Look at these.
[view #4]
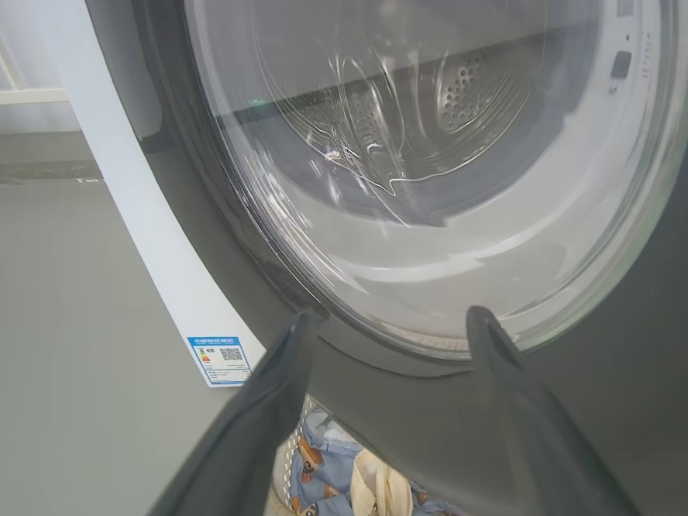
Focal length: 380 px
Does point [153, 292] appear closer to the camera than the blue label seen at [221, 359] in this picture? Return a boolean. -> false
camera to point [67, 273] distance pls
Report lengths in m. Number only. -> 0.86
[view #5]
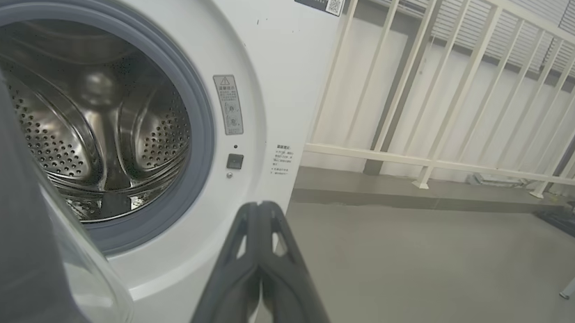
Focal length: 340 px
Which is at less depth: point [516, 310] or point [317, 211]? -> point [516, 310]
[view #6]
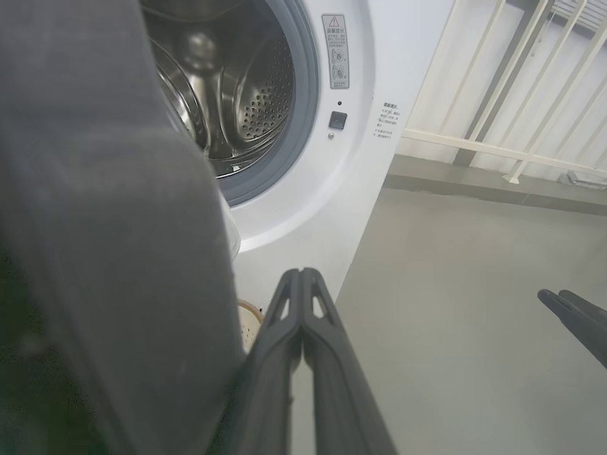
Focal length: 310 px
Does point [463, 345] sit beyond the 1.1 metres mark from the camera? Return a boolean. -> false
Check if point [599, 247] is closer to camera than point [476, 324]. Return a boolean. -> false
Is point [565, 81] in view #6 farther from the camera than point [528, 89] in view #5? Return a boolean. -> false
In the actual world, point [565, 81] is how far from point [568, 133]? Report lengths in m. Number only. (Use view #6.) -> 0.22
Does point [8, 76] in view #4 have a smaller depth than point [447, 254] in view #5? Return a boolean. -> true
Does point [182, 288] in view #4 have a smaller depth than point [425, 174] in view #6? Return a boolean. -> true
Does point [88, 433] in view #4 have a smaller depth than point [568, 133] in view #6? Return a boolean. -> true
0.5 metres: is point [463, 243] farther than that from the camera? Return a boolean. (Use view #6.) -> true
